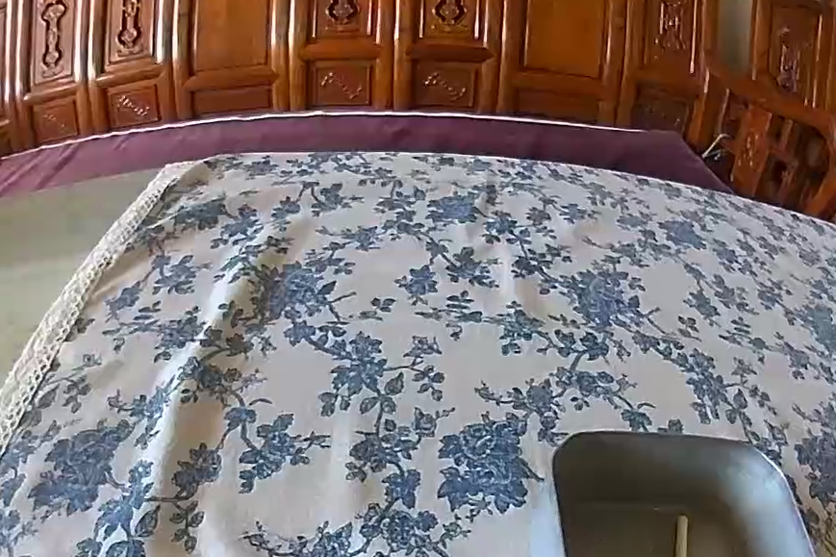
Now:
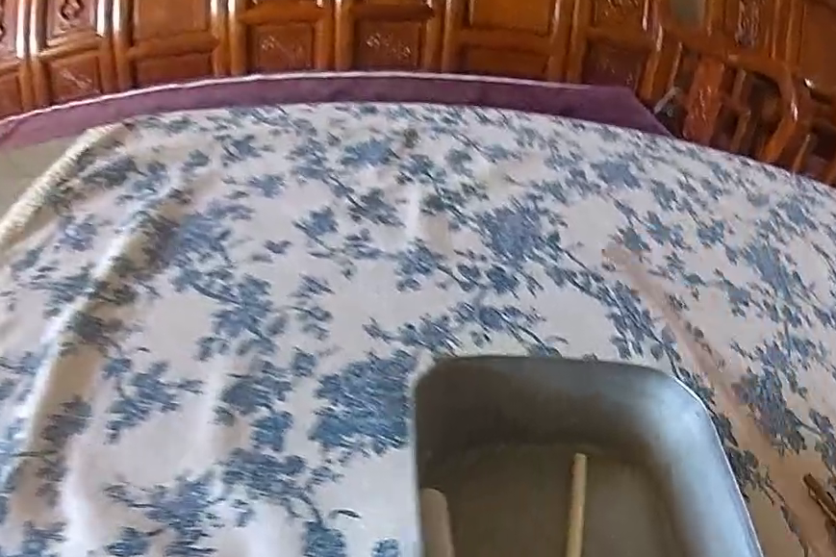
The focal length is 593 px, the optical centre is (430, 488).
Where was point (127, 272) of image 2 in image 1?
[237, 321]
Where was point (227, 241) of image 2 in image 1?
[332, 295]
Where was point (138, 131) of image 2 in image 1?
[219, 170]
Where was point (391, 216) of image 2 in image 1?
[485, 278]
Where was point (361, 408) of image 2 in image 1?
[481, 468]
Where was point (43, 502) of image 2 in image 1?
[180, 547]
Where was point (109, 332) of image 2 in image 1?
[227, 381]
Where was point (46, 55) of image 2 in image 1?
[104, 80]
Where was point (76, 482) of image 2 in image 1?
[212, 529]
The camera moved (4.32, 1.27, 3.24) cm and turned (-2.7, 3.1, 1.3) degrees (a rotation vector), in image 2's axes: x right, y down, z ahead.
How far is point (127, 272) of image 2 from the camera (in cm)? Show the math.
Same point in image 1: (237, 321)
Lens distortion: too large to triangulate
Depth by eye ≈ 33.2 cm
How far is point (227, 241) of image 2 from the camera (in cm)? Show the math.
Same point in image 1: (332, 295)
Lens distortion: too large to triangulate
Depth by eye ≈ 36.0 cm
